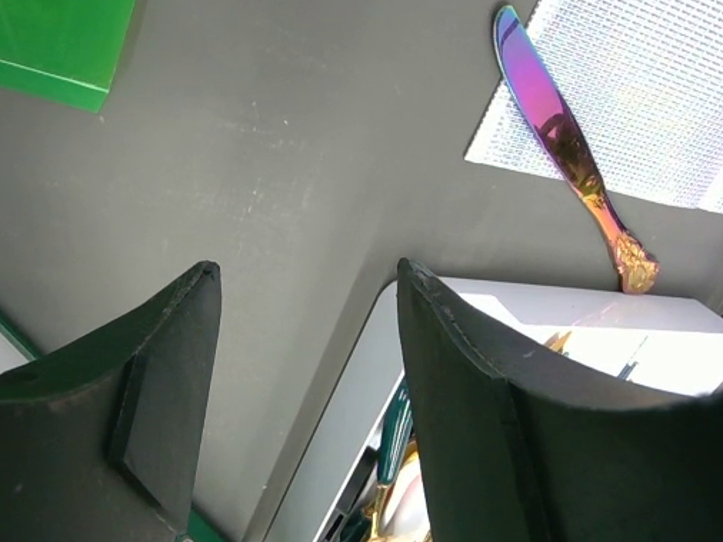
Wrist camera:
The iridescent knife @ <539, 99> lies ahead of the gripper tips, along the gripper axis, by 10.8 centimetres.
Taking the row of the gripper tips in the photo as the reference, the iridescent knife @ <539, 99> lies above it.
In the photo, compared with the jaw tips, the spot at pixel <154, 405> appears lower.
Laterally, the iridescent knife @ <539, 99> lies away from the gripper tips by 10.0 centimetres right.
